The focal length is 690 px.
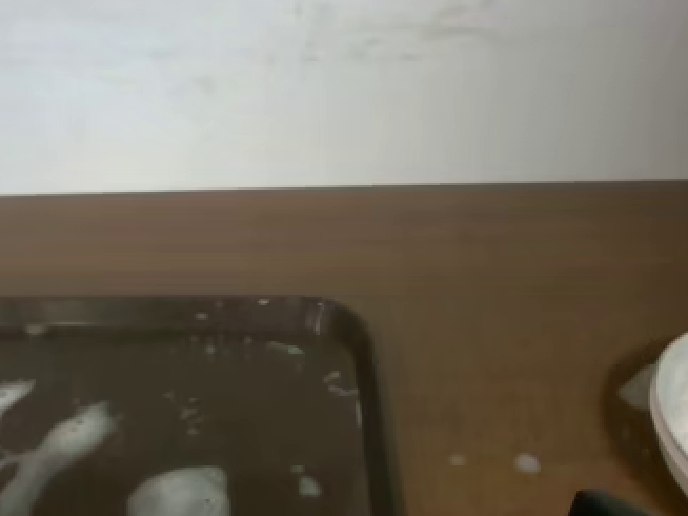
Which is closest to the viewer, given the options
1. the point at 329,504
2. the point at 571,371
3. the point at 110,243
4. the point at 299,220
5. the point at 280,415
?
the point at 329,504

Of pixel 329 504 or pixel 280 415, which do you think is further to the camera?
pixel 280 415

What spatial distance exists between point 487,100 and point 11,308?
1.375ft

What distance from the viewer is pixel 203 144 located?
1.970 ft

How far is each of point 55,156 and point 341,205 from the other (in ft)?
0.864

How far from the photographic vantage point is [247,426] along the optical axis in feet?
1.134

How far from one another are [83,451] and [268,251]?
0.761 ft

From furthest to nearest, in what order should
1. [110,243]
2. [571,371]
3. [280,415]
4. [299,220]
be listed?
[299,220] > [110,243] > [571,371] > [280,415]

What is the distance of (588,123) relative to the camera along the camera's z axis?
2.049 feet

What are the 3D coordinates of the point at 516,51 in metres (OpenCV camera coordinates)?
(0.137, -0.168, 0.591)

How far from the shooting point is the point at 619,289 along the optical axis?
48.3 cm

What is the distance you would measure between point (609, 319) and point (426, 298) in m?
0.110

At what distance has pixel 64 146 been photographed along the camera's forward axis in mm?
589

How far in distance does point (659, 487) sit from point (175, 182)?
44.5cm

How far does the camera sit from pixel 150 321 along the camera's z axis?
1.385 ft

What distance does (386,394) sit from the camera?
36.0 cm

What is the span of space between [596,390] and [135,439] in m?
0.246

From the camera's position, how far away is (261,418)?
35.3cm

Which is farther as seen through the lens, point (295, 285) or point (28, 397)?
point (295, 285)

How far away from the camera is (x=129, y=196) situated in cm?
60.5

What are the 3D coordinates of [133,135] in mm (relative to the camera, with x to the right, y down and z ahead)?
(-188, -109, 591)

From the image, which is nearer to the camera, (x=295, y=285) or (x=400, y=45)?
(x=295, y=285)

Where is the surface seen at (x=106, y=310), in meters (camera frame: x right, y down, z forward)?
(-0.154, 0.034, 0.423)
